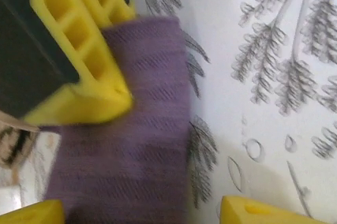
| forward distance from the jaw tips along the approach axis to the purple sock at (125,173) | 1.1 centimeters |
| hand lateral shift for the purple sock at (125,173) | left 0.5 centimeters |
